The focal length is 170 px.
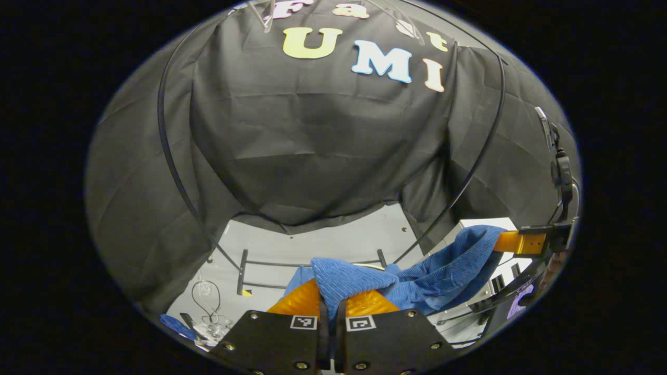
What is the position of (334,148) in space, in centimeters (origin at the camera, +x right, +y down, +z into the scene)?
(0.8, -24.8, 92.0)

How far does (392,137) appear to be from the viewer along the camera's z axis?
3.123ft

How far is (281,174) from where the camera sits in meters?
0.939

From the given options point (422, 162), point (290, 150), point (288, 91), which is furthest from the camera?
point (422, 162)

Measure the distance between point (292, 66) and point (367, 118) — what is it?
1.730ft

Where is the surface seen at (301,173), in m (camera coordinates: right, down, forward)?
(-0.185, -0.091, 0.964)

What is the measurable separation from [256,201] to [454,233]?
112.6 centimetres

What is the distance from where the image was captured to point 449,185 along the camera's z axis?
1082 millimetres

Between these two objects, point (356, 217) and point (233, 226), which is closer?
point (233, 226)

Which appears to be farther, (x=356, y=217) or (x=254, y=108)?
(x=356, y=217)

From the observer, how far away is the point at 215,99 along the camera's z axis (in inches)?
23.46

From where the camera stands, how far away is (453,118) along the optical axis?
0.867 metres

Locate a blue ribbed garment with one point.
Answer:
(417, 276)

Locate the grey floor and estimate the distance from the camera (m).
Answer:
[338, 240], 1.058 m

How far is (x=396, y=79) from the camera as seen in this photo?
2.345ft

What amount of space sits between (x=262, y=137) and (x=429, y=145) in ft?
3.668

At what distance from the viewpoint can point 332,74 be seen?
2.216 feet

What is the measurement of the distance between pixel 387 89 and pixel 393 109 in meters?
0.147

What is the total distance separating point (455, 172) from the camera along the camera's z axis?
99.7cm
